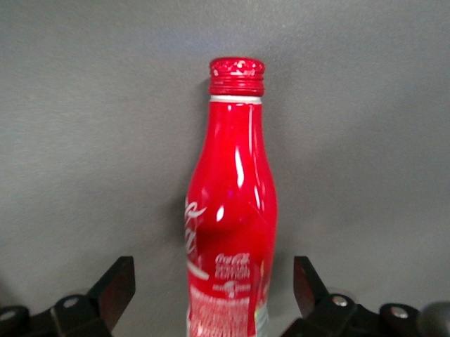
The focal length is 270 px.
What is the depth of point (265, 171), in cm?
14.0
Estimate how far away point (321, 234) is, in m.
0.188
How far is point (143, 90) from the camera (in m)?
0.154
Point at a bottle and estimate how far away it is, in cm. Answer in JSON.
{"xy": [230, 213], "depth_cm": 13.0}
